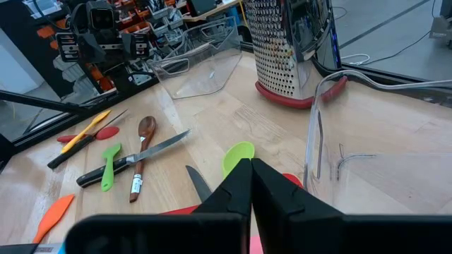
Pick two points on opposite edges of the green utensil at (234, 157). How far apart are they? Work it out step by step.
Real size ≈ 5.5 cm
Edges: (222, 167), (252, 144)
Apparent size = √((252 - 222)² + (167 - 144)²) = 38 px
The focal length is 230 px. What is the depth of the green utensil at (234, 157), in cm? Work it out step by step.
Distance = focal length · real size / apparent size = 230 · 5.5 / 38 = 33.3 cm
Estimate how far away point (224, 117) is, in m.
0.44
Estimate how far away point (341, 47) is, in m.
2.54
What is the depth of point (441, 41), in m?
1.99
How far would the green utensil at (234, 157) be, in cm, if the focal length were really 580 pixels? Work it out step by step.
Distance = focal length · real size / apparent size = 580 · 5.5 / 38 = 83.9 cm
